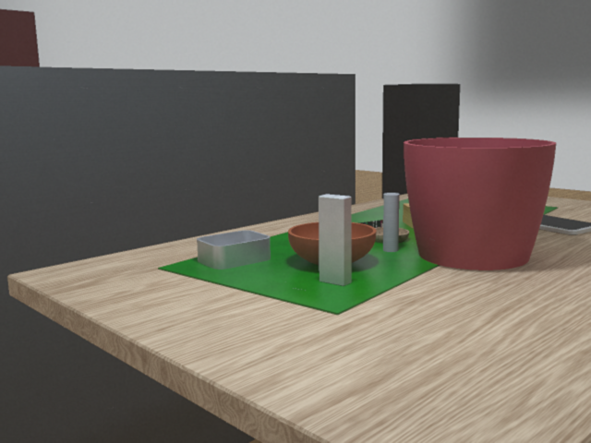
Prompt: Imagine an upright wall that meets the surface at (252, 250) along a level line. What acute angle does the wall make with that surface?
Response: 0°.

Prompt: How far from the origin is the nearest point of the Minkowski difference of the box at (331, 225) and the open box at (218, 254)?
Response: 11 cm.

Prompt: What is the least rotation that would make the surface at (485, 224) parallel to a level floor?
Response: 79°.

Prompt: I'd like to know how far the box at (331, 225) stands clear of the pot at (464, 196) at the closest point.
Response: 11 cm.

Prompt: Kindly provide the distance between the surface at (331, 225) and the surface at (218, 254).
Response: 16 cm.

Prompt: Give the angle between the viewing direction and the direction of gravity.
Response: 79°.

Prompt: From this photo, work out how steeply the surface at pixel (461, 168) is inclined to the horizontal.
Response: 86°.

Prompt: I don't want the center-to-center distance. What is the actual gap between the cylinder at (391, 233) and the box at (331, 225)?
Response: 15 cm.

